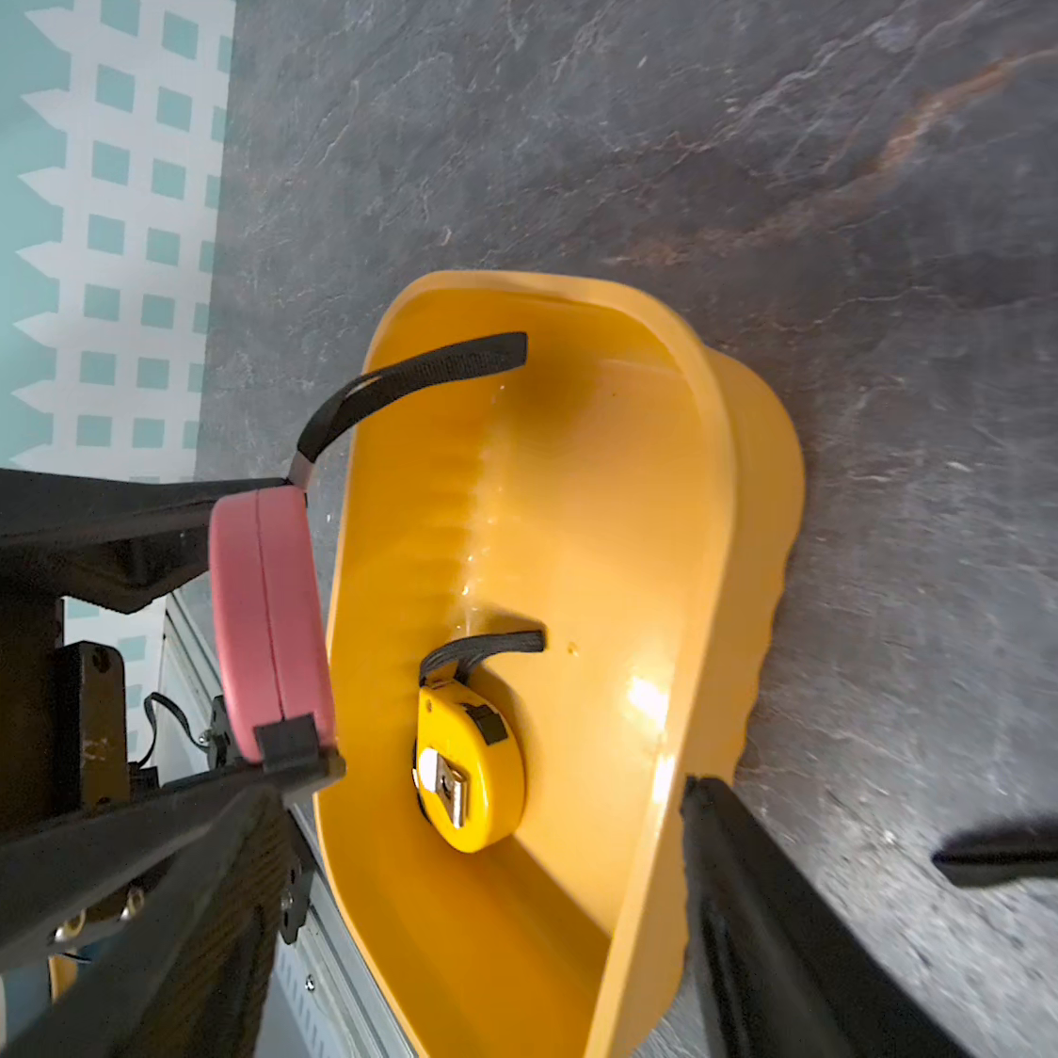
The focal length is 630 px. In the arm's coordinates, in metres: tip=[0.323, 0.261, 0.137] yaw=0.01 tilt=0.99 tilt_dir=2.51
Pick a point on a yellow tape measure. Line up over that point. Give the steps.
Yellow tape measure: pixel (469, 768)
Going straight down, the gripper lands at: (838, 691)
Gap right in the picture: about -0.133 m
Gap up in the picture: about -0.052 m
Picture right, in the arm's axes = (cos(yaw), sin(yaw)) = (cos(0.01), sin(0.01)) = (1.000, 0.010)
Picture up, in the arm's axes = (-sin(yaw), cos(yaw)) = (-0.010, 1.000)
Move = gap right * picture right + gap up * picture up = -0.133 * (1.000, 0.010) + (-0.052) * (-0.010, 1.000) = (-0.132, -0.053) m
New position = tip + move = (0.323, 0.261) + (-0.132, -0.053) = (0.191, 0.208) m
Length of the move = sqrt((-0.132)^2 + (-0.053)^2) = 0.142 m
Lined up already (within 0.02 m)? 0.142 >= 0.02, so no
